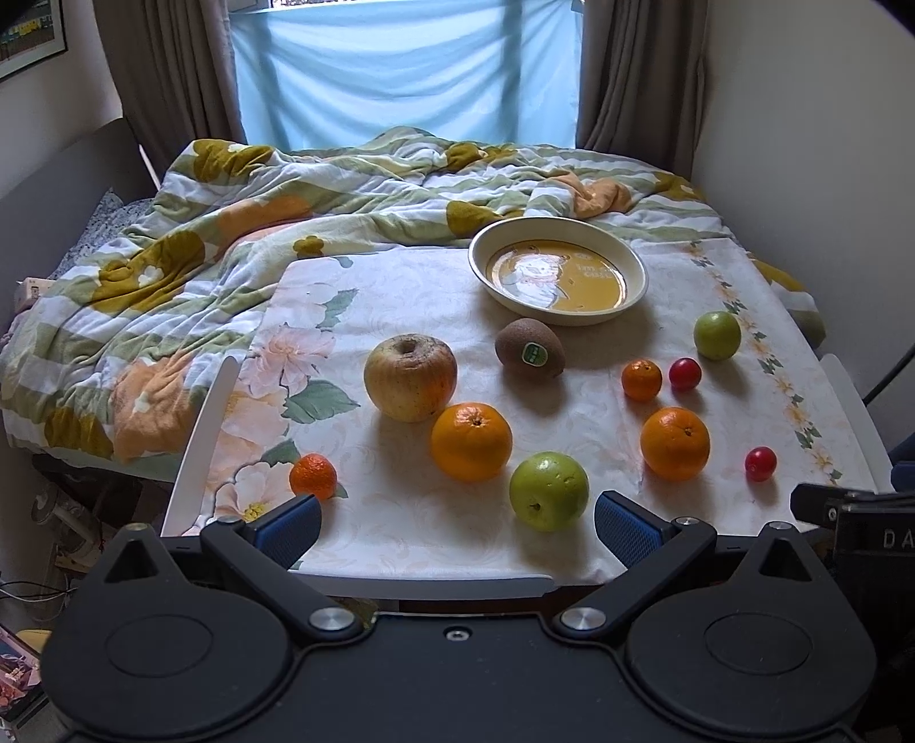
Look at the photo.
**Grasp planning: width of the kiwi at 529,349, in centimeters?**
That'd be about 6.1 cm.

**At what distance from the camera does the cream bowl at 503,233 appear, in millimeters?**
It's about 487 mm away.

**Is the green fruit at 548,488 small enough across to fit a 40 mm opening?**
no

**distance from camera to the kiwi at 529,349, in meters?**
0.345 m from the camera.

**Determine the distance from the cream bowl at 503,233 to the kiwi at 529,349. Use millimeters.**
approx 214 mm

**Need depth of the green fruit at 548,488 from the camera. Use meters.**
About 0.254 m from the camera.

